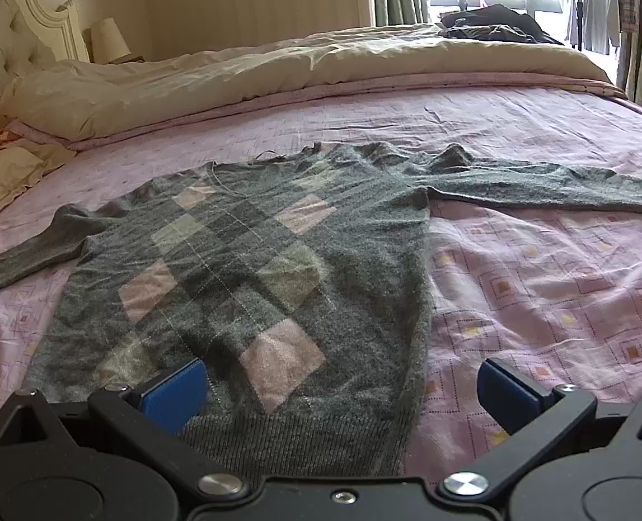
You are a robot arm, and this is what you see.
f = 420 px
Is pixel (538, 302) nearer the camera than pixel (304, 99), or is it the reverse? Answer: It looks like pixel (538, 302) is nearer.
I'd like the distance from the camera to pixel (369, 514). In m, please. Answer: Roughly 0.051 m.
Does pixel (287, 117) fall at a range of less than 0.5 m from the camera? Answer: No.
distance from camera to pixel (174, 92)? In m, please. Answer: Roughly 0.904 m.
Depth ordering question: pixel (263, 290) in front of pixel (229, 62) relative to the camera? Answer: Yes.
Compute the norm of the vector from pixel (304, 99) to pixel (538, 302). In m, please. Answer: approx 0.774 m
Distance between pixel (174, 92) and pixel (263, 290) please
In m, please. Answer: Straight line: 0.762 m.
